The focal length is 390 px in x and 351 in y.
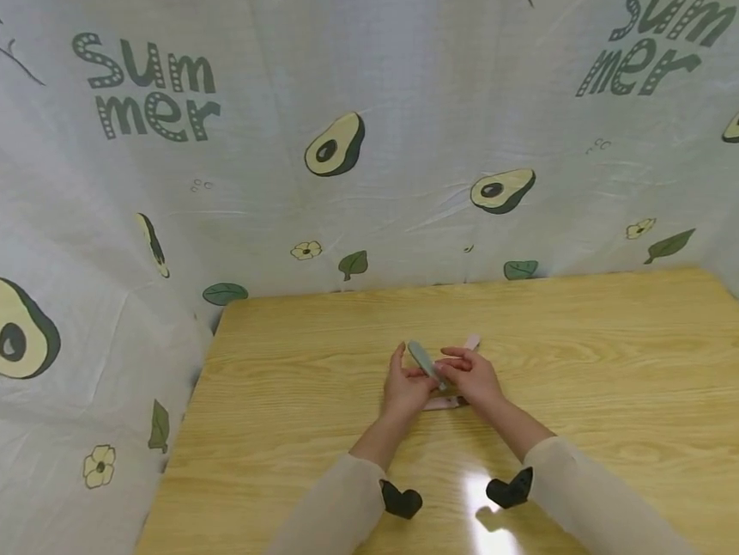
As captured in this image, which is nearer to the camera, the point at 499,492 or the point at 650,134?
the point at 499,492

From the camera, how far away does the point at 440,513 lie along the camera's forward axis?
0.515 m

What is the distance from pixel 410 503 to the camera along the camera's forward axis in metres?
0.462

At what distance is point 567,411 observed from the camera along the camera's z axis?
0.593 m

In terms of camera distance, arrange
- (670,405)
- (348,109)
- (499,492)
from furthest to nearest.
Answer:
(670,405)
(348,109)
(499,492)

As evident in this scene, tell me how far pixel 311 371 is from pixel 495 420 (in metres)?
0.338

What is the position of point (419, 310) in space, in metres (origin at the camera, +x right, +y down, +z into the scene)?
(0.099, 0.073, 0.782)

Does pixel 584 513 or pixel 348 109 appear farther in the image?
pixel 348 109

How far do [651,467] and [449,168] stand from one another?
53.9cm

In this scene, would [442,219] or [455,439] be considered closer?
[455,439]

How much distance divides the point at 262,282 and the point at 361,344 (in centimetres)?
25.9

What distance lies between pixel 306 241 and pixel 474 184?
1.012ft

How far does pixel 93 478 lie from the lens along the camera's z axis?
1.558 feet

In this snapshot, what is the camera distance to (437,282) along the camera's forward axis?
83.2cm

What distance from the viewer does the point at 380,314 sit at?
782mm

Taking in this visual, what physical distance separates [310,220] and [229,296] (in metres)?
0.314

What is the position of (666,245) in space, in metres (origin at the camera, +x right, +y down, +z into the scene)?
(0.568, -0.068, 0.731)

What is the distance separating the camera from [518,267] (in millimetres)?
761

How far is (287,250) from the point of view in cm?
73.0

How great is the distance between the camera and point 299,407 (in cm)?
65.5

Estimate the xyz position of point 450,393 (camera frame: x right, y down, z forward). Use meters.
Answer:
(0.125, 0.199, 0.603)

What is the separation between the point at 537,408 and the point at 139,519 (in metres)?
0.599

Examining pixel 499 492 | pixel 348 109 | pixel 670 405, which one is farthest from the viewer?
pixel 670 405
